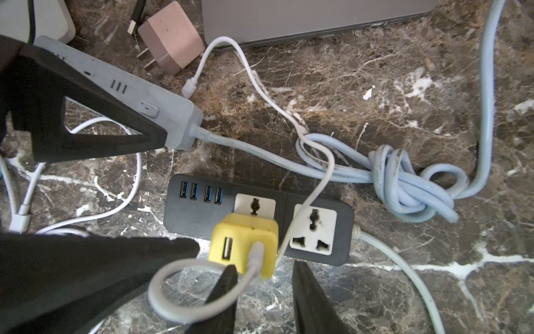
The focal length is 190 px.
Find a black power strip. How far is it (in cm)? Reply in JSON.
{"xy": [201, 199], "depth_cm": 16.0}
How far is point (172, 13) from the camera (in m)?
0.170
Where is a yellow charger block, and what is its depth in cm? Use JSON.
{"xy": [240, 230], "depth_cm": 11.2}
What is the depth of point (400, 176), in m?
0.133
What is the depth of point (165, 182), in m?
0.195
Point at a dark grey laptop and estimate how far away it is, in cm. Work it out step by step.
Pixel: (258, 22)
Edge pixels: (203, 22), (393, 22)
Size in the image = 393 - 203 = 190 px
Real size ~ 17.8 cm
Distance = focal length * real size / size in the image = 190 * 17.8 / 190 = 17.8 cm
